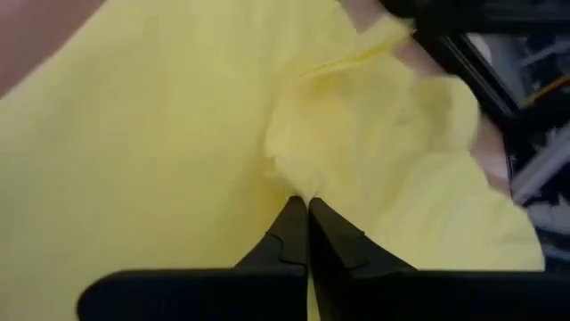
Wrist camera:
The depth of the spot at x=20, y=23 is 4.7 inches.
In this image, the depth of the spot at x=489, y=204 is roughly 11.1 inches.
The spot at x=39, y=175 lies at roughly 4.3 inches from the camera.
Between the spot at x=265, y=145 and the spot at x=93, y=199, the one closer to the camera is the spot at x=93, y=199.
Of the spot at x=322, y=308 and the spot at x=310, y=137, the one with the larger depth is the spot at x=310, y=137.
Measured in 3D, the distance from the spot at x=39, y=175 to the spot at x=310, y=137 is 5.4 inches.
